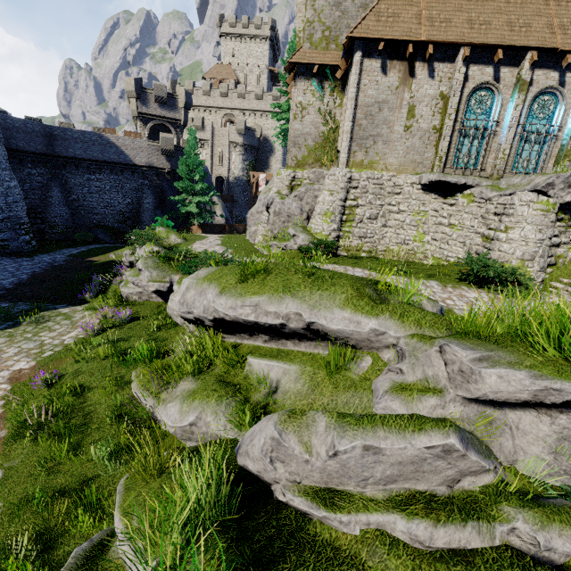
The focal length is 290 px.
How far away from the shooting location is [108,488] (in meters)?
5.16

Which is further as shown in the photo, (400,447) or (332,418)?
(332,418)

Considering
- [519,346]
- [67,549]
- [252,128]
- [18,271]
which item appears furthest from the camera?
[252,128]

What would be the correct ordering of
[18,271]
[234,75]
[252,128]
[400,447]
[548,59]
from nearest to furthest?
[400,447], [548,59], [18,271], [252,128], [234,75]

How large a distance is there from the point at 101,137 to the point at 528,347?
36.4m

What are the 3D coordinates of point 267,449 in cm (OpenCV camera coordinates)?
(-22, 193, 337)

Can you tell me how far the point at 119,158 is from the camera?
29641 mm

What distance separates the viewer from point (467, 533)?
2.72m

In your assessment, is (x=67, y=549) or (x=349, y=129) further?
(x=349, y=129)

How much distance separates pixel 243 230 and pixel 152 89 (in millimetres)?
18988

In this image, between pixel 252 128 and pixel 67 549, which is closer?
pixel 67 549

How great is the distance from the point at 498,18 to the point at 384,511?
2042 centimetres

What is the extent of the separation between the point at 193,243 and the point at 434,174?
14.9 metres

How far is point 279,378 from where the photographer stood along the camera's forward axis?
19.6ft

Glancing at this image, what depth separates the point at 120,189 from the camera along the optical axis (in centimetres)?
3094

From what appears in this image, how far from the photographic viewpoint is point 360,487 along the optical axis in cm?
309

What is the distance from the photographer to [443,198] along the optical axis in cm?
1405

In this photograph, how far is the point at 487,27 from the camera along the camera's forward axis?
13.3 meters

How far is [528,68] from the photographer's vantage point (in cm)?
1323

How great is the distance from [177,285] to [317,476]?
8.96 meters

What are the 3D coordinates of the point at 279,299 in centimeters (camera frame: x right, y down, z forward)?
(-13, 30, 618)

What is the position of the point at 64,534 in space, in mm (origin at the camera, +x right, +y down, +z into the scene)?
(-3580, 4043, 4629)

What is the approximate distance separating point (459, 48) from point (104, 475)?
20.4 m
